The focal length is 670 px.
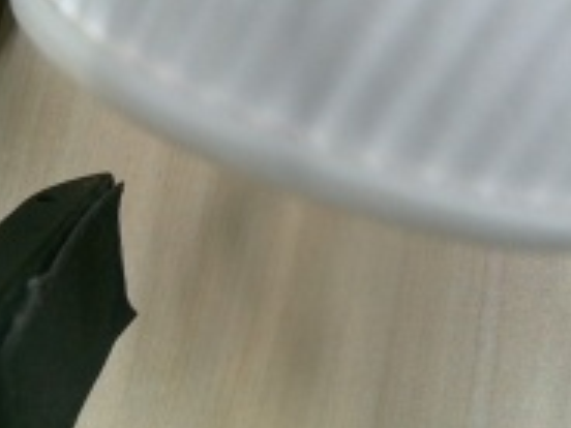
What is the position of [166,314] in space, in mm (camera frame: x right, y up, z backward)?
(-26, -22, -150)

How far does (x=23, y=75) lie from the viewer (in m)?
0.15

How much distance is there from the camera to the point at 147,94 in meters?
0.05

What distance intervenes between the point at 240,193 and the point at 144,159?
0.02m

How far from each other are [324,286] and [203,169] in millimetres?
38

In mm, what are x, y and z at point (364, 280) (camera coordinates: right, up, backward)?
(18, -15, -155)

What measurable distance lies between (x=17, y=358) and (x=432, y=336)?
4.46 inches

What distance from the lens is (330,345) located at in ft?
0.50

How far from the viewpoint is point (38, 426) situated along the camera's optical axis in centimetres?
6.4

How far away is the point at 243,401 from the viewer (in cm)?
15.0

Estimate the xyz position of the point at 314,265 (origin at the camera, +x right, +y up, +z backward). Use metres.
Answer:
(0.007, -0.011, -0.154)

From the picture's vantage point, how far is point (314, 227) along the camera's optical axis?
0.15m

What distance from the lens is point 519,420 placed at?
15.7 centimetres

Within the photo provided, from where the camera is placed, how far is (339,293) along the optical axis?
0.15 m

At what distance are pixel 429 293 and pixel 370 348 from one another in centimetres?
1.9

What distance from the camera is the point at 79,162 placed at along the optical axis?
150mm

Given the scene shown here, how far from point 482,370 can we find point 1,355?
12.3 cm

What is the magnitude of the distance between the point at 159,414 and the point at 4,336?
9.6cm
